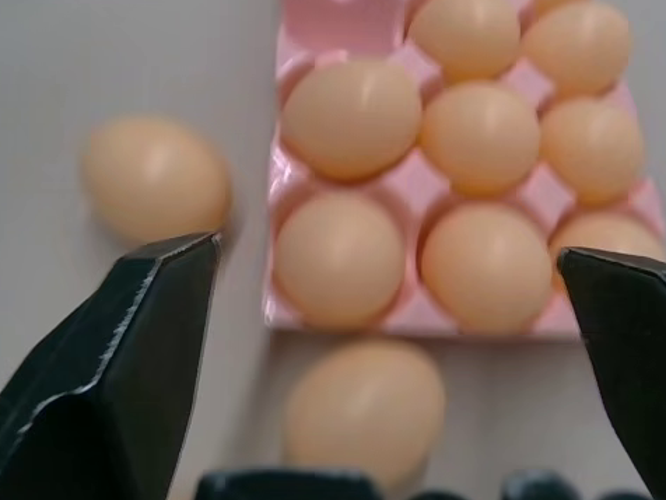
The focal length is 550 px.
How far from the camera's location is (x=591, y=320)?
9.2 cm

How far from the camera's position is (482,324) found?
0.164 meters

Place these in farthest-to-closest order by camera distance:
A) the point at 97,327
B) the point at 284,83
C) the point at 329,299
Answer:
1. the point at 284,83
2. the point at 329,299
3. the point at 97,327

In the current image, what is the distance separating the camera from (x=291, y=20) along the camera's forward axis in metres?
0.213

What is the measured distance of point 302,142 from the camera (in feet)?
0.583

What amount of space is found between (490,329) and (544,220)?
0.044m

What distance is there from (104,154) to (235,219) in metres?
0.049

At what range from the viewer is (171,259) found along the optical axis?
0.259ft

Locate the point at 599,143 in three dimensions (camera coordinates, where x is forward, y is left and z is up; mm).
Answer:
(183, -91, 36)

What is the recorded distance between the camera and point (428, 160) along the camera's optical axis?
7.16 inches

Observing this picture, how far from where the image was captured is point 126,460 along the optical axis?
6.3cm

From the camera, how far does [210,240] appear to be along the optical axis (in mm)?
101

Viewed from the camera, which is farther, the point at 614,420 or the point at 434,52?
the point at 434,52

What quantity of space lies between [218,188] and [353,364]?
6.8 cm

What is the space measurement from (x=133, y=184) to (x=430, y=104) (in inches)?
4.04

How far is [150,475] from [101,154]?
0.414 ft

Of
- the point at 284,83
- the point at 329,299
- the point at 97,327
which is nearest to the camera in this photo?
the point at 97,327

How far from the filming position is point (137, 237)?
170 millimetres

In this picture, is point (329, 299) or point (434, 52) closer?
point (329, 299)

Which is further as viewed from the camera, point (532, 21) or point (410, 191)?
point (532, 21)

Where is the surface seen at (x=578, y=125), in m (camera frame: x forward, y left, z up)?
(0.186, -0.085, 0.043)

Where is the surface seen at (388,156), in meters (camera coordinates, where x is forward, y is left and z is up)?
(0.175, -0.018, 0.030)
